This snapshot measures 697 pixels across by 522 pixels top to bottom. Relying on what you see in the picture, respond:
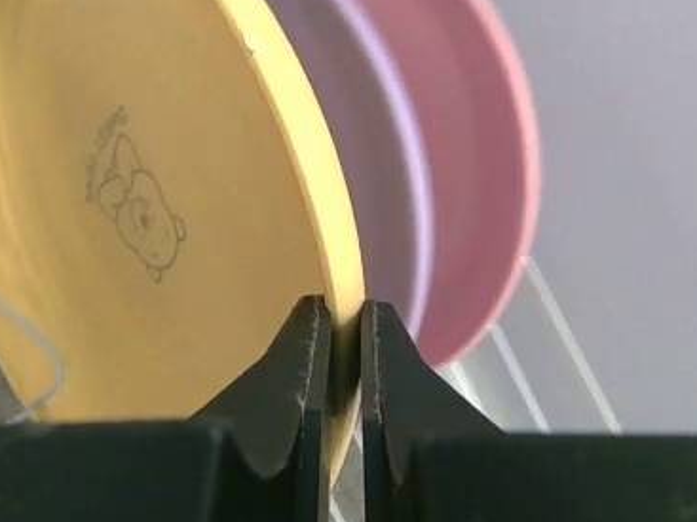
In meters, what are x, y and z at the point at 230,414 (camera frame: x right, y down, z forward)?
(-0.014, 0.018, 0.088)

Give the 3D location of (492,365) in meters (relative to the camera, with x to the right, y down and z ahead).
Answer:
(0.096, 0.069, 0.495)

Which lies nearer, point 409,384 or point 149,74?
point 409,384

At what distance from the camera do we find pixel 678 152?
1.301ft

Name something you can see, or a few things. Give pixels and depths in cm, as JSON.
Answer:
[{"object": "standing orange-yellow plate", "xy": [342, 321], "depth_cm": 12.8}, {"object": "pink plate", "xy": [464, 150], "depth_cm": 26.4}, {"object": "lilac plate", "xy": [369, 131], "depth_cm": 20.5}]

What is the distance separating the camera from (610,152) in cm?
42.3

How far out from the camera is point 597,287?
1.504ft

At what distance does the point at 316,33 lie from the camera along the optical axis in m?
0.208

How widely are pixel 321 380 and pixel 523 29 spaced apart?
1.250 feet

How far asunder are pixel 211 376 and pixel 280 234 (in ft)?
0.175

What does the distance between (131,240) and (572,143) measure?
0.315 m

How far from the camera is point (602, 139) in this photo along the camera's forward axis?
16.71 inches

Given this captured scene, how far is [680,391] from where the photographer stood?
0.441 metres

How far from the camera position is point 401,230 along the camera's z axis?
0.207 metres

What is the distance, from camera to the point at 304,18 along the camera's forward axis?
0.210 m

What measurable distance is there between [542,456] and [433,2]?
0.791 feet

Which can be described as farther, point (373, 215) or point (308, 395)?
point (373, 215)

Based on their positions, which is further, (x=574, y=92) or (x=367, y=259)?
(x=574, y=92)
